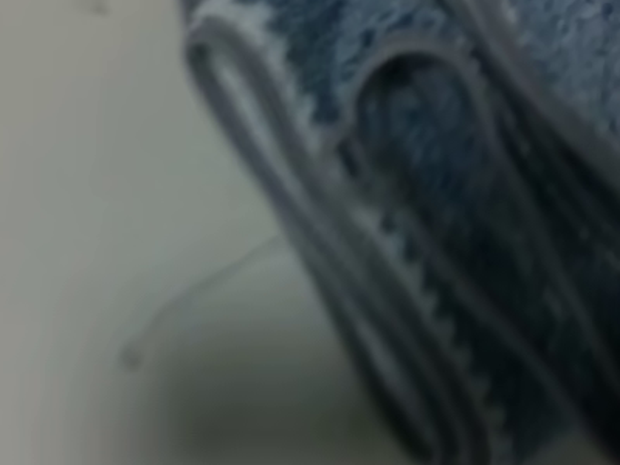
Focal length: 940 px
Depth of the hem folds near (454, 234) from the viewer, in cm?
23.9

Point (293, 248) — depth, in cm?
25.6

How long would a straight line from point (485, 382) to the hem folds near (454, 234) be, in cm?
4.2

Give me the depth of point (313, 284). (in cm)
25.9

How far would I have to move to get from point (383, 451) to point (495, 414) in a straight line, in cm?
3.5

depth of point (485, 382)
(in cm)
24.9

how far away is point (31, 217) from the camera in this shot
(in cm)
23.2

